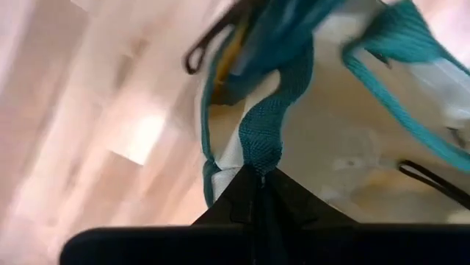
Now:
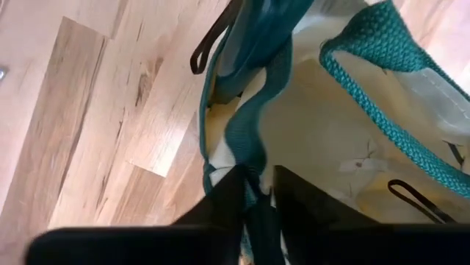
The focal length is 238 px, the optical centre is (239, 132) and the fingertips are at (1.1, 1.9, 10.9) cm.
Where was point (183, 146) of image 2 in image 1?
[162, 133]
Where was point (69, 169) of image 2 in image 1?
[36, 150]
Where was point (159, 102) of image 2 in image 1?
[141, 87]
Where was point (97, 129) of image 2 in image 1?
[70, 110]
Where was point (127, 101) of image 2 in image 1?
[105, 83]
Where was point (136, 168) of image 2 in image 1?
[112, 154]
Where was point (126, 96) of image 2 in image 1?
[106, 77]
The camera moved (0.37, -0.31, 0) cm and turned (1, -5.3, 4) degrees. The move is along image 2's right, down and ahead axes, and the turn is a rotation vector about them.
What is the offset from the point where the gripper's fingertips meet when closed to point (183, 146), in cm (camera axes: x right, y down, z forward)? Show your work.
Match in image 1: (162, 133)
Lens distortion: small
With the camera's turn undone = (162, 133) rotated by (-1, 5.3, -4) degrees = (186, 142)
Disparity in y = 142 − 146 = -4 px, too small to triangulate
Depth by eye ≈ 23.0 cm
Right of the camera = (x − centre x) × depth / focal length = (183 − 239) × 23.0 / 238 = -5.4 cm
Down from the camera = (y − centre y) × depth / focal length = (146 − 132) × 23.0 / 238 = 1.4 cm
From the fingertips = (right, down, depth) − fingertips = (-5.4, 1.4, 23.0) − (1.1, 1.9, 10.9) = (-6.5, -0.5, 12.1) cm
Between the fingers? no
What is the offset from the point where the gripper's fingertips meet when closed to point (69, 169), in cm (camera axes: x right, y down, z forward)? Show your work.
Match in image 1: (36, 150)
Lens distortion: small
With the camera's turn undone = (36, 150) rotated by (-1, 5.3, -4) degrees = (73, 165)
Disparity in x = 73 − 69 = 4 px, too small to triangulate
Depth by eye ≈ 22.7 cm
Right of the camera ≈ -16.4 cm
Down from the camera ≈ 3.6 cm
From the fingertips = (right, down, depth) − fingertips = (-16.4, 3.6, 22.7) − (1.1, 1.9, 10.9) = (-17.5, 1.7, 11.8) cm
Between the fingers? no
